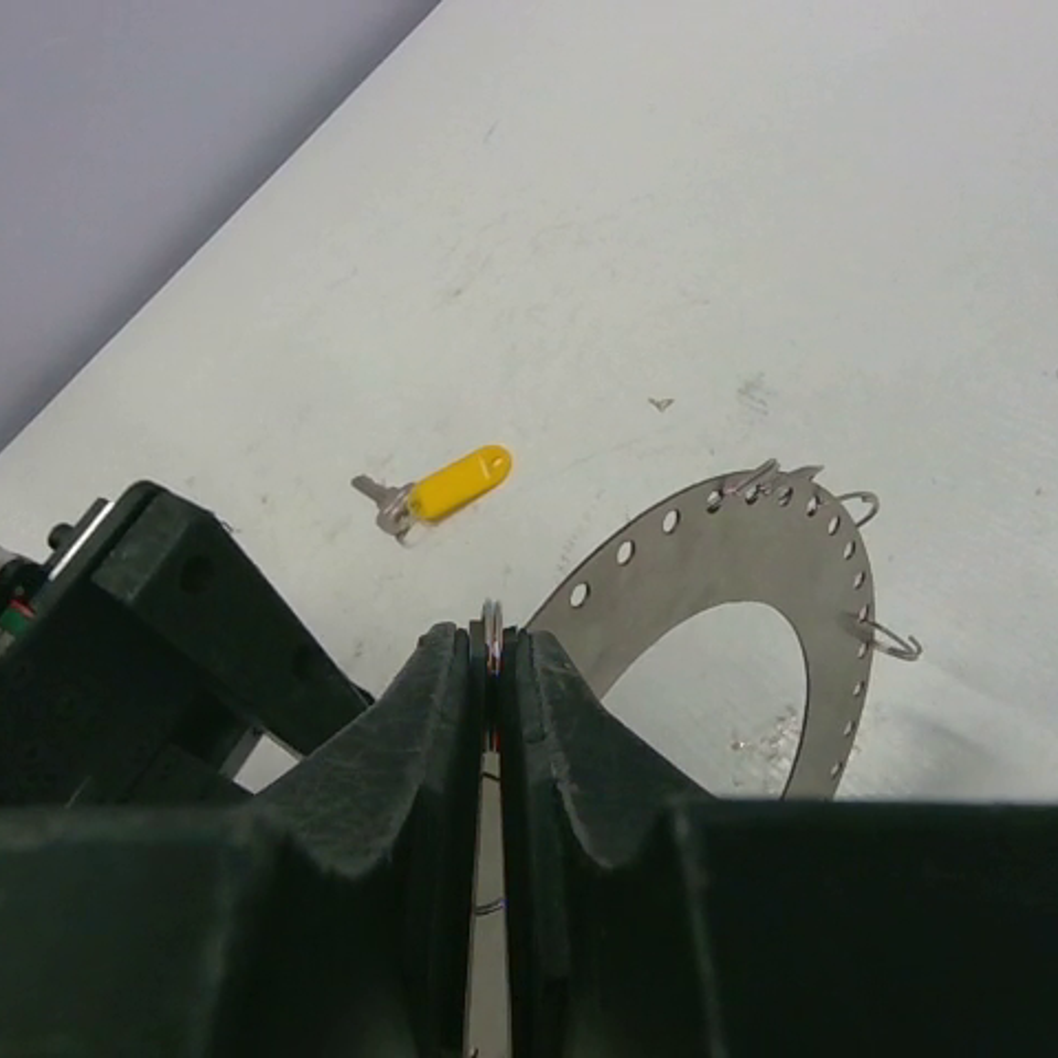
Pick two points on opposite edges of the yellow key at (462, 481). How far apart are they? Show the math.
Real size ≈ 4.9 cm
Opposite edges: (410, 511), (510, 455)
Apparent size = √((510 − 410)² + (511 − 455)²) = 115 px
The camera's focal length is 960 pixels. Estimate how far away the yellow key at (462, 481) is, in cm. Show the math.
Distance = focal length × real size / apparent size = 960 × 4.9 / 115 = 40.9 cm
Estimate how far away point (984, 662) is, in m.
0.265
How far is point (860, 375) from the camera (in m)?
0.338
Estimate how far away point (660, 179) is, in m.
0.459
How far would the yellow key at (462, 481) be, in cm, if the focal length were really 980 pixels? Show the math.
Distance = focal length × real size / apparent size = 980 × 4.9 / 115 = 41.8 cm
